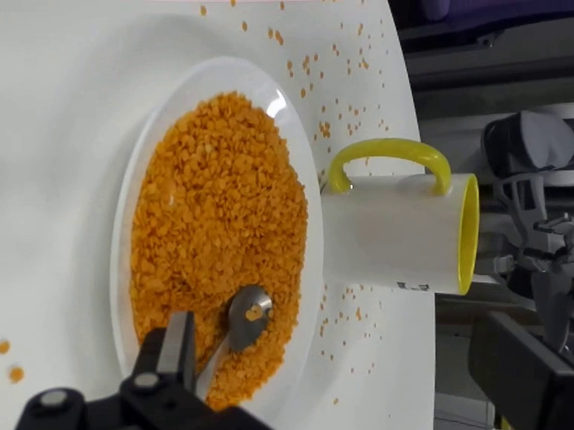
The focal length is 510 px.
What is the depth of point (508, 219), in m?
1.627
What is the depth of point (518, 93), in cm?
231.1
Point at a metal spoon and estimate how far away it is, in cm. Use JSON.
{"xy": [250, 314], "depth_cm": 25.0}
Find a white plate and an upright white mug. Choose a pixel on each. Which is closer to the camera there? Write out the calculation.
White plate: at (122, 259), depth ≈ 17.6 cm
Upright white mug: at (393, 229), depth ≈ 32.5 cm
Comparison: 17.6 < 32.5
Closer to the camera: white plate
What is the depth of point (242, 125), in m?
0.233
